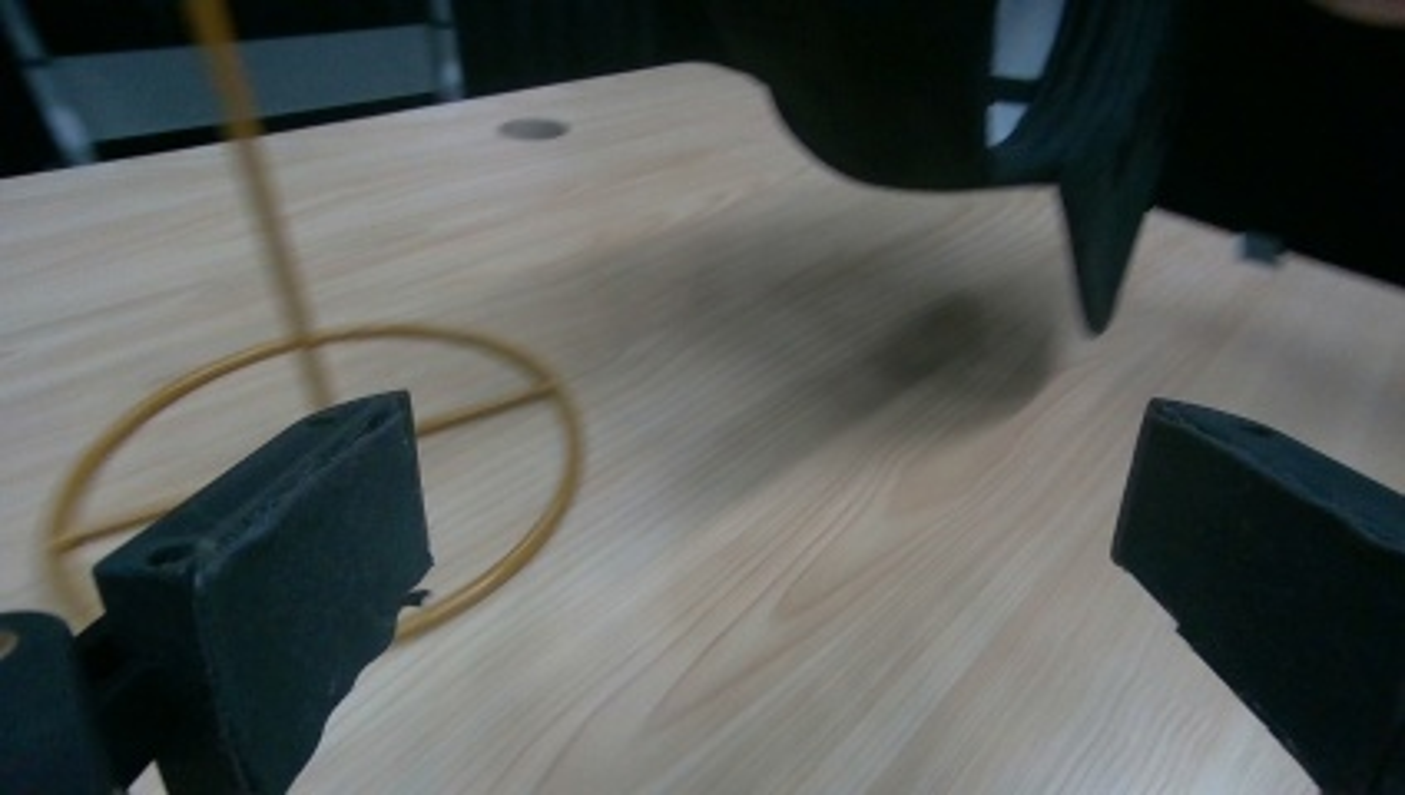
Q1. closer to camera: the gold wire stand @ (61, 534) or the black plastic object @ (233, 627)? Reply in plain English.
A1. The black plastic object is the nearer one.

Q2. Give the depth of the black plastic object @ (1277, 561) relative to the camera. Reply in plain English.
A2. Its depth is about 0.084 m.

